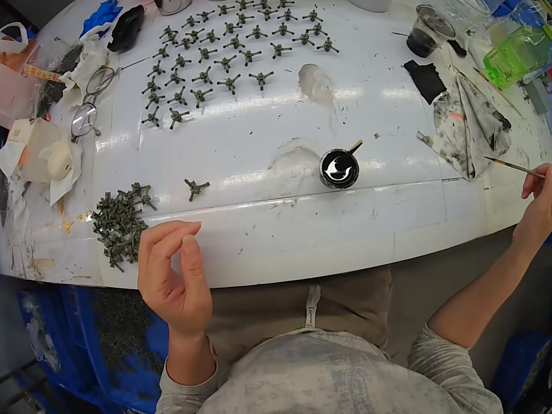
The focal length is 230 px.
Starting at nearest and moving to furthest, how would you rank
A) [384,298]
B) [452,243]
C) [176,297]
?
[176,297] < [452,243] < [384,298]

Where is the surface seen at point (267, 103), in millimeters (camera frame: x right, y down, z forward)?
(-11, -119, 249)

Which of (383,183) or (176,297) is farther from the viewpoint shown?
(383,183)

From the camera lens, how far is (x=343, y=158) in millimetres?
211

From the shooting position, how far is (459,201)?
9.40 inches

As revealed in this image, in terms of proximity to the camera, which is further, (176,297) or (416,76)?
(416,76)

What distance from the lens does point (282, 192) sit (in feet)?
0.80

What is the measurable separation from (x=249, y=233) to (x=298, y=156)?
0.316ft

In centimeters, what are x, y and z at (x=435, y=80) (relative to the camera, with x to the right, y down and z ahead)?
(23.5, -19.0, 24.8)

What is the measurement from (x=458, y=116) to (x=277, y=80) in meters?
0.26

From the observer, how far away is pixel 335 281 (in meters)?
0.40

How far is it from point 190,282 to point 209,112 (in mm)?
188

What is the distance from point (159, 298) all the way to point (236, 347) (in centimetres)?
27.0

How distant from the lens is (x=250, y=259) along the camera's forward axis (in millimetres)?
242

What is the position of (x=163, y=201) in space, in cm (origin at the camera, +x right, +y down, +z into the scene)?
(-12.8, -0.7, 24.6)

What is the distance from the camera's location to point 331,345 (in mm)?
259

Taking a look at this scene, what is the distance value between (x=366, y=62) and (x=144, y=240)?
0.33 m

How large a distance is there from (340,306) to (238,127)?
335 mm

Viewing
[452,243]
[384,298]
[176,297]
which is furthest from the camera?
[384,298]

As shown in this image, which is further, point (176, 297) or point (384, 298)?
point (384, 298)

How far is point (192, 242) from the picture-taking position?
0.567ft

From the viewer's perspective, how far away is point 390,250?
0.783ft

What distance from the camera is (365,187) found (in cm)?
24.3
